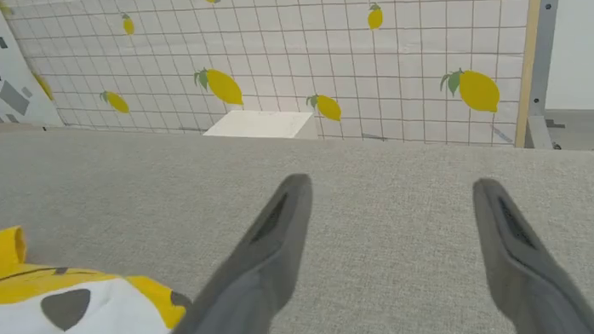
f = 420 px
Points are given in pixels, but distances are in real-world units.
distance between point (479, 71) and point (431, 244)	25 inches.
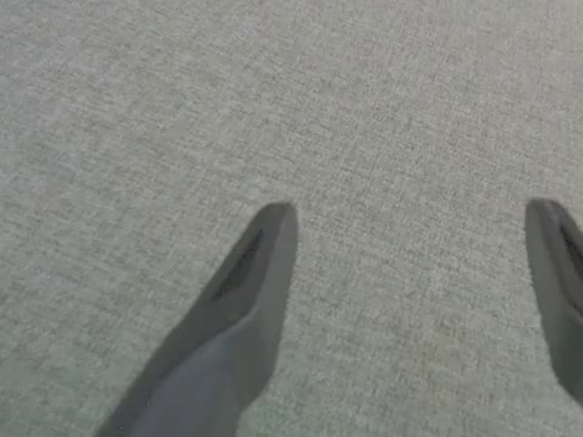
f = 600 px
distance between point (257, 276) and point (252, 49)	4 inches.
